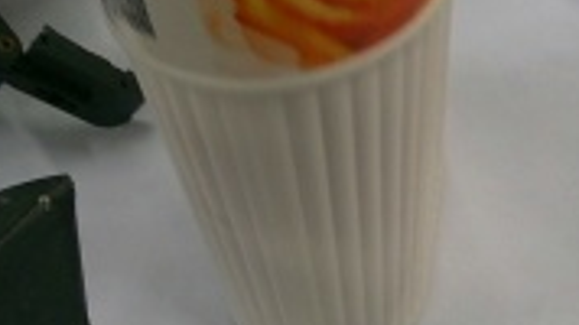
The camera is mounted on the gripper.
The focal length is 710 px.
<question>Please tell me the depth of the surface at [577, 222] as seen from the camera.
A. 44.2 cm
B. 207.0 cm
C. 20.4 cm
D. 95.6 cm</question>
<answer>C</answer>
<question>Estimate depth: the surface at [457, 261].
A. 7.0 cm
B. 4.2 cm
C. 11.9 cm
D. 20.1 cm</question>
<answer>D</answer>
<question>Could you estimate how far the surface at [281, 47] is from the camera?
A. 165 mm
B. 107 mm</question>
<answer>B</answer>
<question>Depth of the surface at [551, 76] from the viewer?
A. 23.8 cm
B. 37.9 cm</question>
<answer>A</answer>
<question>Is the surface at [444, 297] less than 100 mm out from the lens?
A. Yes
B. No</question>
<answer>B</answer>
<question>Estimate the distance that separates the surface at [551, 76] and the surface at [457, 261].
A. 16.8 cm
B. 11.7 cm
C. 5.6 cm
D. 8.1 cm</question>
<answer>D</answer>
